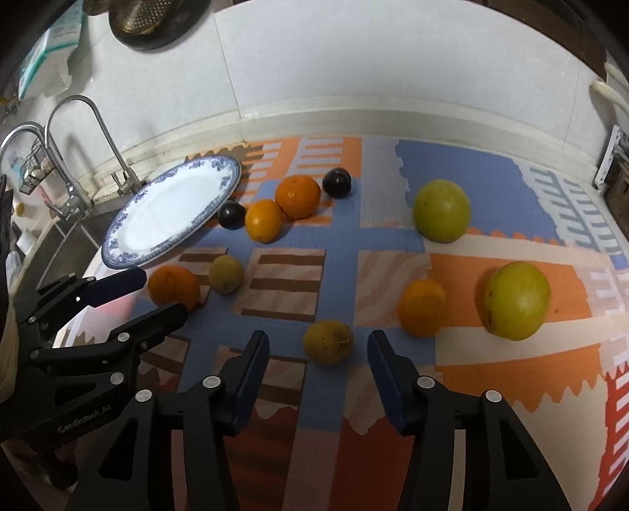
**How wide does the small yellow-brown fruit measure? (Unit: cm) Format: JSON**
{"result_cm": 2.8}

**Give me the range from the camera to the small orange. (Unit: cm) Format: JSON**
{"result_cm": 12.4}

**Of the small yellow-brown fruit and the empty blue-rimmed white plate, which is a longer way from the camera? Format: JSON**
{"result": "empty blue-rimmed white plate"}

